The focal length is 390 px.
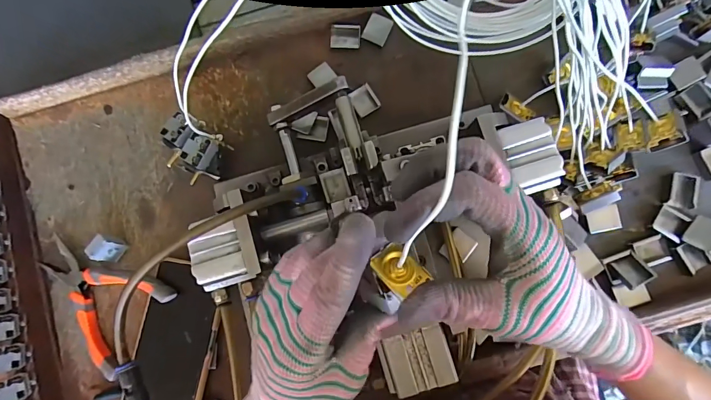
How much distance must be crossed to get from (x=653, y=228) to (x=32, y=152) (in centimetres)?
66.4

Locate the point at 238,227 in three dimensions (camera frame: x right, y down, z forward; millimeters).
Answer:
(-95, 22, 314)

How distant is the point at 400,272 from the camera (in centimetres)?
21.9

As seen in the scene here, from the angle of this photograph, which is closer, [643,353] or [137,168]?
[643,353]

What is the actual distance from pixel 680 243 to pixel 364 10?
39.4 cm

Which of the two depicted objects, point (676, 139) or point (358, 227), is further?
point (676, 139)

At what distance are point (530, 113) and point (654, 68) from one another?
0.453ft

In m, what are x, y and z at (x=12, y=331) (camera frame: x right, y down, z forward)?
(-0.324, 0.124, 0.365)

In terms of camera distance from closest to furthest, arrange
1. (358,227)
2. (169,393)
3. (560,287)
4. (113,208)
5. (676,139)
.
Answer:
1. (358,227)
2. (560,287)
3. (676,139)
4. (169,393)
5. (113,208)

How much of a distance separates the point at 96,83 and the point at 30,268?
0.675 ft

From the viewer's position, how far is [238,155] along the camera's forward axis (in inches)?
16.29

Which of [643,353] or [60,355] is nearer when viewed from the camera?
[643,353]

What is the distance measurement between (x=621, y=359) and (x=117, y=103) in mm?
506

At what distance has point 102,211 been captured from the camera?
1.361 ft

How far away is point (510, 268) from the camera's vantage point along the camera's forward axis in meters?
0.202

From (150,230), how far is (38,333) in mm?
142

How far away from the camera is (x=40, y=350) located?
1.246 feet

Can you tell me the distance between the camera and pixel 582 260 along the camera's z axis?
378mm

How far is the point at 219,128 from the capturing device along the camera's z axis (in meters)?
0.423

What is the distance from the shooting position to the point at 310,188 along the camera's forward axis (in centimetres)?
35.8

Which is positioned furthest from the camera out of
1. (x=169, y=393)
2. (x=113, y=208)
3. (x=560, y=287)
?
(x=113, y=208)

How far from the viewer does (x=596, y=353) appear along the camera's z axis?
21.7cm

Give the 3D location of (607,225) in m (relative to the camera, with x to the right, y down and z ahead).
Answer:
(0.251, 0.025, 0.386)
